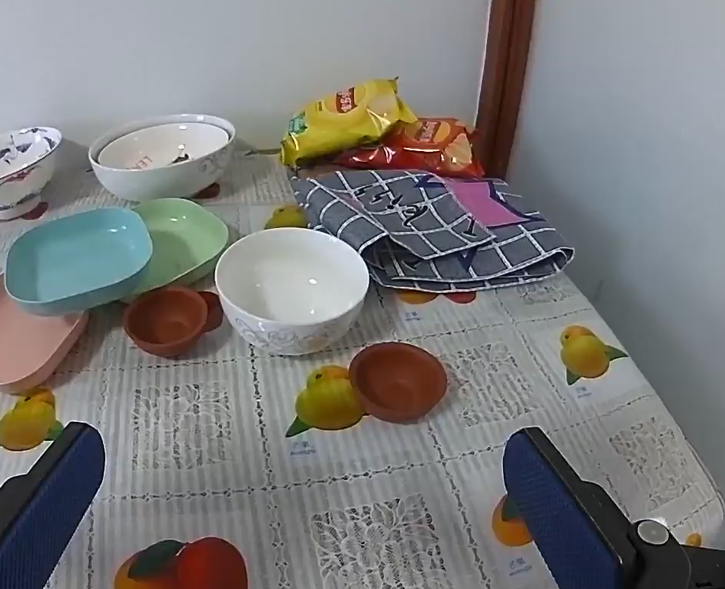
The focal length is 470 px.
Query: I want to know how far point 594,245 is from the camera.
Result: Roughly 60.8 cm from the viewpoint.
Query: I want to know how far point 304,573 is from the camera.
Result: Roughly 24.6 cm from the viewpoint.
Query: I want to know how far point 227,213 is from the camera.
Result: Roughly 52.5 cm from the viewpoint.
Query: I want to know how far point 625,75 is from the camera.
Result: Roughly 48.7 cm from the viewpoint.
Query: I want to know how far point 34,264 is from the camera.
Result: Roughly 37.3 cm from the viewpoint.
